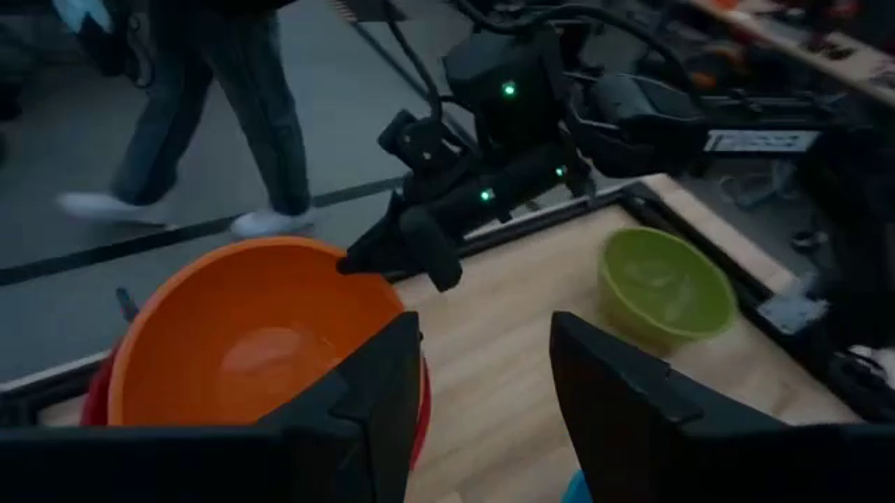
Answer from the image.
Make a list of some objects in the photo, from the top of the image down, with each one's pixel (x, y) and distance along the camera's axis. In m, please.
green bowl: [655, 288], 0.653 m
orange bowl: [241, 331], 0.397 m

